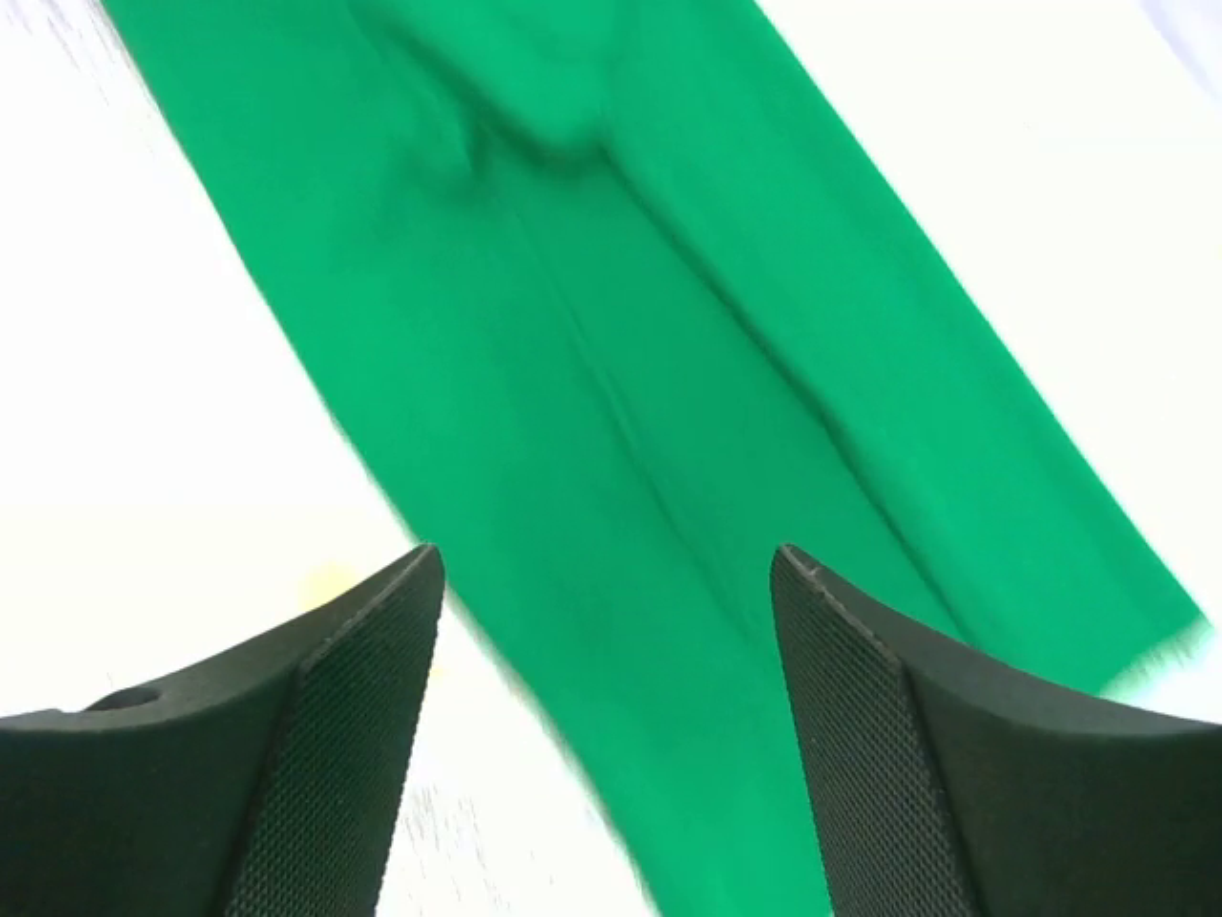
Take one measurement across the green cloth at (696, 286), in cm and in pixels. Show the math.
True size: about 25.6 cm
Edge pixels: (396, 505), (868, 161)
Apparent size = sqrt((868 - 396)^2 + (505 - 161)^2) = 584 px
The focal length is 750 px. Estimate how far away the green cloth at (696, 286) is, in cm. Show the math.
Depth = focal length * true size / apparent size = 750 * 25.6 / 584 = 32.9 cm
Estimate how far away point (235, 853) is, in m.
0.070
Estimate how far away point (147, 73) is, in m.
0.297
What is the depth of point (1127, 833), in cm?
5.1
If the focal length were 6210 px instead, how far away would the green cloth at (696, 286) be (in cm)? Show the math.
Depth = focal length * true size / apparent size = 6210 * 25.6 / 584 = 272.2 cm
